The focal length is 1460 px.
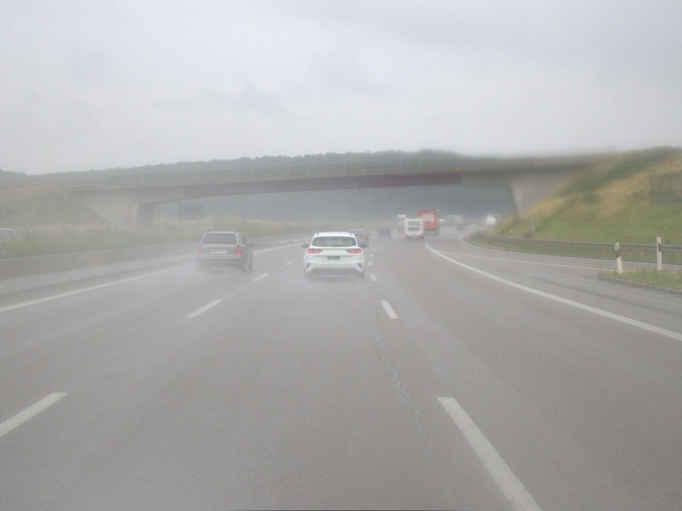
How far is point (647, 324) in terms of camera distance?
23.6 meters

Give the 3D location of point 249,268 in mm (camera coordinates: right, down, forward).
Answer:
(-2987, 409, 47768)

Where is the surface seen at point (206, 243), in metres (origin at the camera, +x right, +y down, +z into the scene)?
(-4.38, -0.39, 47.56)

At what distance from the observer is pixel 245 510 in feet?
25.9

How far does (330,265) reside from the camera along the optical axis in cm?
4091

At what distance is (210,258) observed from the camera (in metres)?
47.7

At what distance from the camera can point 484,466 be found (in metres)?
9.34

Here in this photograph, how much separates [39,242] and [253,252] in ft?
37.3

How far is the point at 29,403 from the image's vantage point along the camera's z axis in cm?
1266

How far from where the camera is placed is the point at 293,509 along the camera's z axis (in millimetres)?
7930

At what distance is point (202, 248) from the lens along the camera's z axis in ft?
156

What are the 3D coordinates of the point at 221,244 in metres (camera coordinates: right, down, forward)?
(-3.92, -0.37, 47.65)

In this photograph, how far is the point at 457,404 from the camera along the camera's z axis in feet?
42.3
